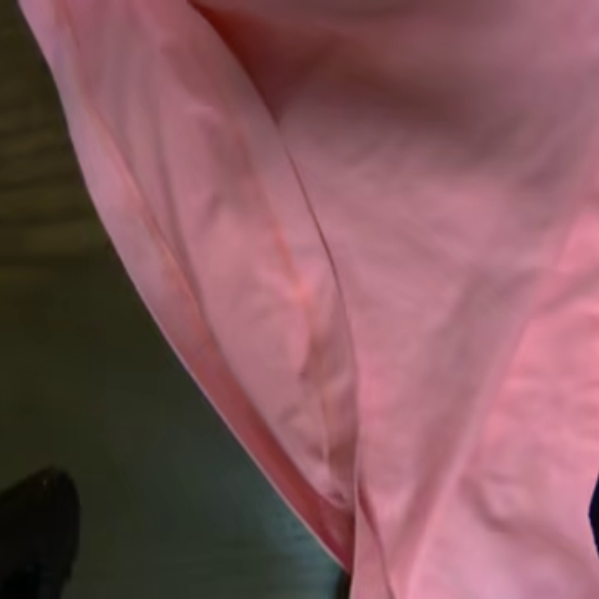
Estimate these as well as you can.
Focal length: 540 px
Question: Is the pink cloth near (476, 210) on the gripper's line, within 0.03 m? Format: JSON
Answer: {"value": false}

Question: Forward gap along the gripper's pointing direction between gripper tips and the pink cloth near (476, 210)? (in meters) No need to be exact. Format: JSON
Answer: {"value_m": 0.14}

